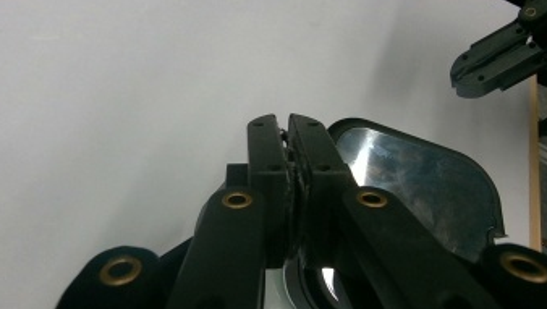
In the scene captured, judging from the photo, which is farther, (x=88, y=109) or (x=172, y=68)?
(x=172, y=68)

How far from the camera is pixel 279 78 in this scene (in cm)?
24.4

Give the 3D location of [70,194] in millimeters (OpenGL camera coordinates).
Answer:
(-103, -21, -173)

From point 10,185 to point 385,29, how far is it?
0.287 m

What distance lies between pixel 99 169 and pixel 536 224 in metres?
0.288

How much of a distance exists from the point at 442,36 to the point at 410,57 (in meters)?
0.051

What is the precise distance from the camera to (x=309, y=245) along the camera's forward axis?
3.42 inches

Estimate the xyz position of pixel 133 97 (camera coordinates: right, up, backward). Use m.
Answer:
(-0.084, 0.034, -0.206)

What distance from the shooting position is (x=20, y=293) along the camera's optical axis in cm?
15.0

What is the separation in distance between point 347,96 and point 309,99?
0.030 m

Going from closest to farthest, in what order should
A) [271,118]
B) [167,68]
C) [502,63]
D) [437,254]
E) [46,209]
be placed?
[437,254] → [271,118] → [46,209] → [502,63] → [167,68]

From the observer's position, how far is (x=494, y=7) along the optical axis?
14.07 inches

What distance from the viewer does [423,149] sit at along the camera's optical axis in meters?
0.128

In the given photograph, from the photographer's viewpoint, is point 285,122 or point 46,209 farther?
point 285,122

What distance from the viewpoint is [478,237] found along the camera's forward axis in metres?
0.117

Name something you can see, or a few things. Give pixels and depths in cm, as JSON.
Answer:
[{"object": "lid", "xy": [415, 182], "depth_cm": 12.2}]

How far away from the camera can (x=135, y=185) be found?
0.184 metres

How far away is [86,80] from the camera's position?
0.202 meters
